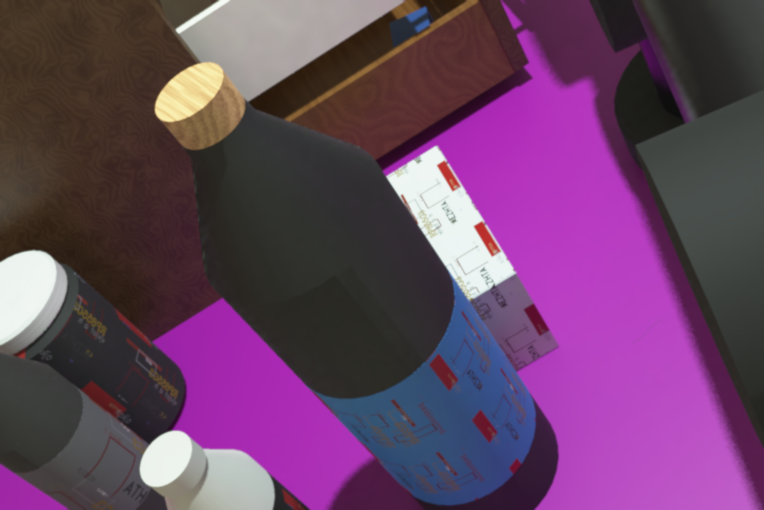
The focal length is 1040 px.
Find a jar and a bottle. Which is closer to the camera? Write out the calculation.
Jar: at (87, 343), depth ≈ 66.2 cm
Bottle: at (356, 301), depth ≈ 42.8 cm
Comparison: 42.8 < 66.2
Closer: bottle
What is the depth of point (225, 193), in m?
0.40
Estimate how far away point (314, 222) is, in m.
0.41
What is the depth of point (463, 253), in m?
0.60
